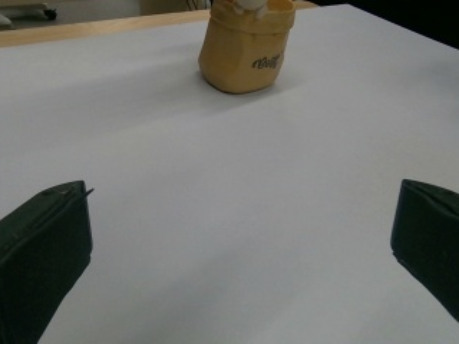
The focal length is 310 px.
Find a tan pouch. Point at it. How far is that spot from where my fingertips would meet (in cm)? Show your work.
Where the fingertips would meet: at (236, 189), depth ≈ 11.2 cm
Tan pouch: at (244, 40), depth ≈ 27.0 cm
Forward = object depth - fingertip depth = 27.0 - 11.2 = 15.8 cm
Right of the fingertips ≈ 2.2 cm
Down from the fingertips ≈ -12.0 cm
Total distance = √(forward² + right² + down²) = √(15.8² + 2.2² + (-12.0)²) = 20.0 cm
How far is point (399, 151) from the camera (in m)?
0.273
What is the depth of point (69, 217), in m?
0.076
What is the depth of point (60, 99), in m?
0.264
